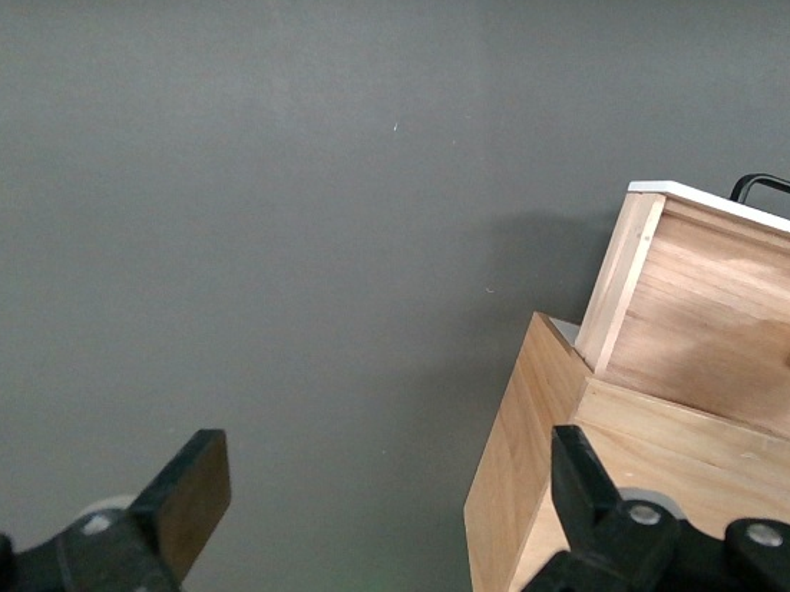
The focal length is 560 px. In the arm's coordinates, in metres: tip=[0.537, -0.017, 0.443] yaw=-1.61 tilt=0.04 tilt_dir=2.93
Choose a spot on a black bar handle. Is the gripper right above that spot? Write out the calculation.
Black bar handle: pixel (740, 194)
Where the gripper would land: (421, 257)
Gap right in the picture ≈ 0.271 m
Gap up in the picture ≈ 0.068 m
Picture right, in the arm's axes = (cos(yaw), sin(yaw)) = (cos(-1.61), sin(-1.61)) = (-0.039, -0.999)
Picture up, in the arm's axes = (-sin(yaw), cos(yaw)) = (0.999, -0.039)
Move = gap right × picture right + gap up × picture up = 0.271 × (-0.039, -0.999) + 0.068 × (0.999, -0.039) = (0.057, -0.273) m
Target = tip + move = (0.537, -0.017) + (0.057, -0.273) = (0.594, -0.290) m
Distance to move = √(0.057² + (-0.273)²) = 0.279 m
Lined up (within 0.02 m)? 0.279 ≥ 0.02, so no
